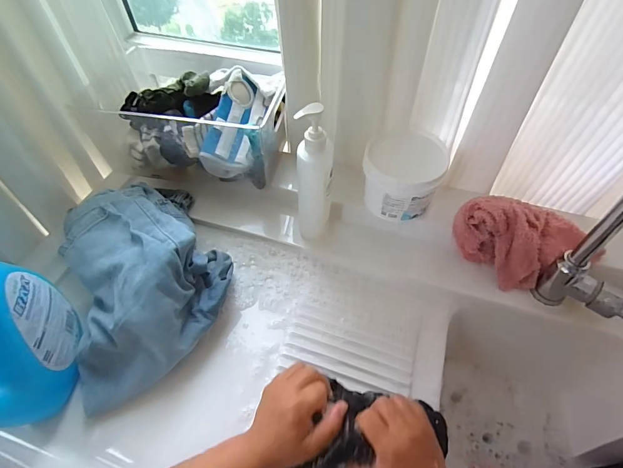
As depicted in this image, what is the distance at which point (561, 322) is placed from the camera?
597mm

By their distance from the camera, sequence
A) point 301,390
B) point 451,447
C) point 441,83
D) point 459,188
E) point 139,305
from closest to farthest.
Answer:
1. point 301,390
2. point 139,305
3. point 441,83
4. point 451,447
5. point 459,188

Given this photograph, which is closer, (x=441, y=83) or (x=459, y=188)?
(x=441, y=83)

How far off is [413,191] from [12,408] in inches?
23.53

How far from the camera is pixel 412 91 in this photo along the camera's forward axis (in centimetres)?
54.1

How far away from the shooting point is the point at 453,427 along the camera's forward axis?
0.604 meters

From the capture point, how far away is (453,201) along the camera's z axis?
681 mm

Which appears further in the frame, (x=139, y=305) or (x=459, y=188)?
(x=459, y=188)

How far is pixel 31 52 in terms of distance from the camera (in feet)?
1.737

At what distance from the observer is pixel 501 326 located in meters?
0.657

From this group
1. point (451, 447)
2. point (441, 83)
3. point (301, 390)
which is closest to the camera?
point (301, 390)

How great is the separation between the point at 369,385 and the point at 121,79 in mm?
726

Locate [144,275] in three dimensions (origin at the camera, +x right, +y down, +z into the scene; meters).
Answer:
(-0.218, 0.054, 0.475)

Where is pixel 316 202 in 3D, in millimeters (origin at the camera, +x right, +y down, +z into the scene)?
(7, -49, 567)

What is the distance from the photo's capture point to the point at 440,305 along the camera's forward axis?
57.7 centimetres

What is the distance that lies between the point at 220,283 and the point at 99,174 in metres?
0.408

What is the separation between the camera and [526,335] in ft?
2.092

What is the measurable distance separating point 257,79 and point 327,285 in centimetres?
39.7

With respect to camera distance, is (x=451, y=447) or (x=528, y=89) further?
(x=451, y=447)

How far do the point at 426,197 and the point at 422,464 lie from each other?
0.360 m

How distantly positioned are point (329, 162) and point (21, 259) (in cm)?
56.9

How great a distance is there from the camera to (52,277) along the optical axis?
615mm

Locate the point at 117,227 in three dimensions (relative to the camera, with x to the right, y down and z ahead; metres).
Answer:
(-0.305, -0.010, 0.573)
